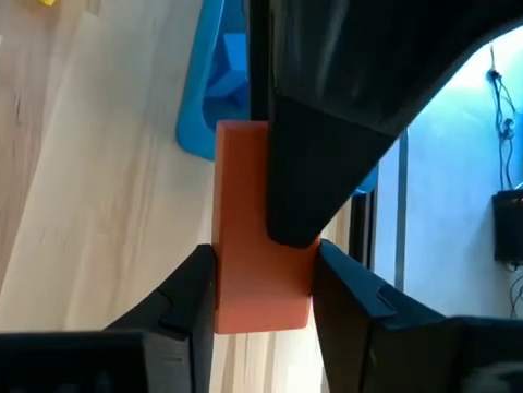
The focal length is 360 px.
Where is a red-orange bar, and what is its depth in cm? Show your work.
Position in the image: (247, 223)
Opposite edges: (265, 121), (265, 331)
Apparent size = 331 − 121 = 210 px
Physical size ≈ 5.8 cm
Depth = focal length × physical size / apparent size = 360 × 5.8 / 210 = 9.9 cm
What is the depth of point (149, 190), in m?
0.289
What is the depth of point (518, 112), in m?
2.641
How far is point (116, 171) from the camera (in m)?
0.276
